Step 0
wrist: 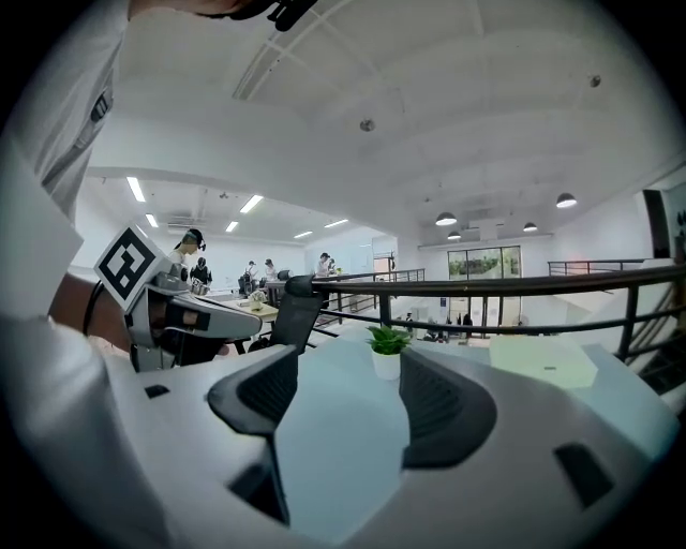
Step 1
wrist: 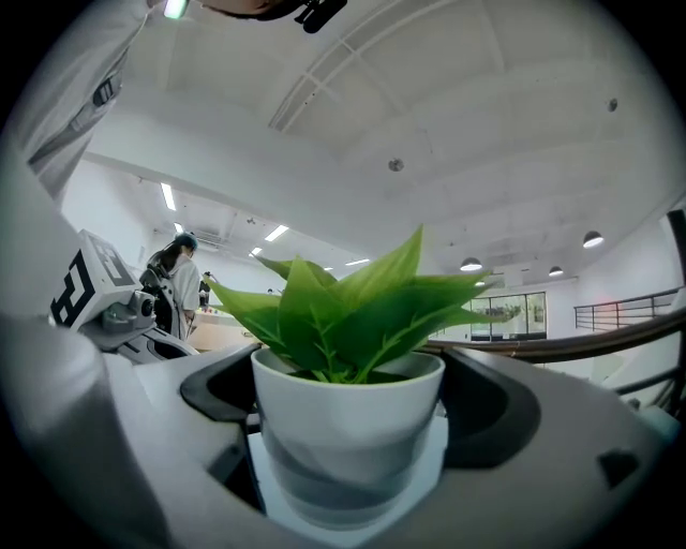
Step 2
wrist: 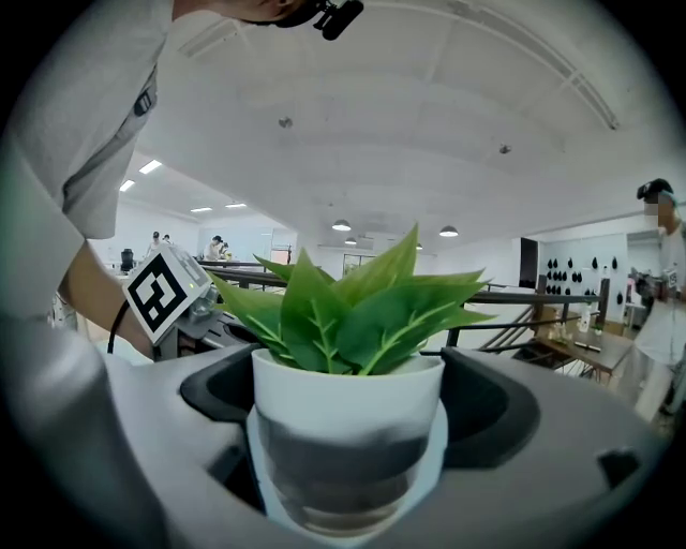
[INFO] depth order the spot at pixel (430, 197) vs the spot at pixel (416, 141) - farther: the spot at pixel (430, 197)
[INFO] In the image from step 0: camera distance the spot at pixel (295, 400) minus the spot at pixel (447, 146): -2.22 m
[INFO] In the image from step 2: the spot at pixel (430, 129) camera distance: 2.10 m
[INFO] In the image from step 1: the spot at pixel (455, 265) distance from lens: 6.05 m
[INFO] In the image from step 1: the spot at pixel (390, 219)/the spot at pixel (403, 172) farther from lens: the spot at pixel (390, 219)
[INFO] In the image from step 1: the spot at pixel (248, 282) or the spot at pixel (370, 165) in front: the spot at pixel (370, 165)
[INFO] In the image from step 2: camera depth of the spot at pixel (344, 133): 2.55 m
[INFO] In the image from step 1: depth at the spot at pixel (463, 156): 2.07 m
